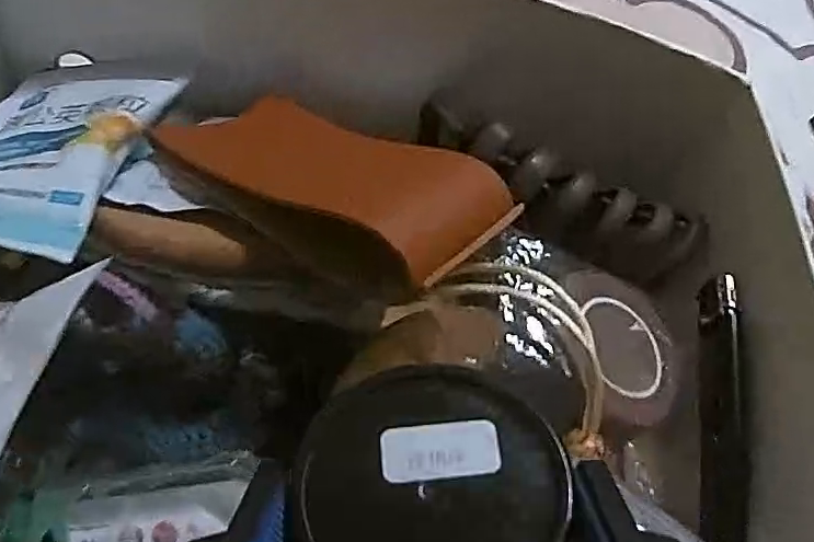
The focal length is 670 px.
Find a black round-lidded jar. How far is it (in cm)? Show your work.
Position in the image: (430, 484)
Opposite edges: (293, 499), (571, 499)
Size in pixels = 571 - 293 = 278 px
Physical size: about 4.7 cm
Distance = focal length * physical size / size in pixels = 670 * 4.7 / 278 = 11.3 cm
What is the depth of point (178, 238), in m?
0.16
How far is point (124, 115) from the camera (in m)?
0.17
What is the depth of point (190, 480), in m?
0.13
